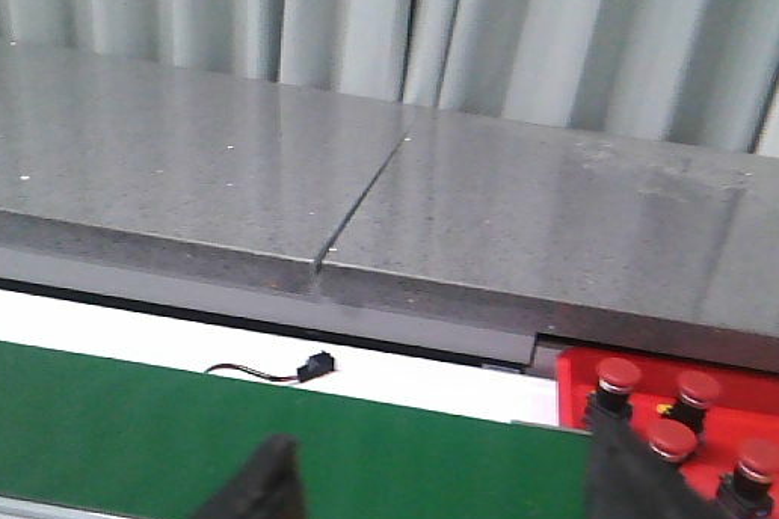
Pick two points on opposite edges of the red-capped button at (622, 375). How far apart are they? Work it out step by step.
True span: about 3.7 cm
Edges: (597, 375), (640, 375)
Apparent span = 640 - 597 = 43 px
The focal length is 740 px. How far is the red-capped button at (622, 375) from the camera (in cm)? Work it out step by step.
Distance = focal length * true span / apparent span = 740 * 3.7 / 43 = 63.7 cm
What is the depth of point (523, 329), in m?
0.72
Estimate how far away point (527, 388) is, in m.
0.73
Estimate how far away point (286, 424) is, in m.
0.54
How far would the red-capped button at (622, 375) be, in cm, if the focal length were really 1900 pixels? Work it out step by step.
Distance = focal length * true span / apparent span = 1900 * 3.7 / 43 = 163.5 cm
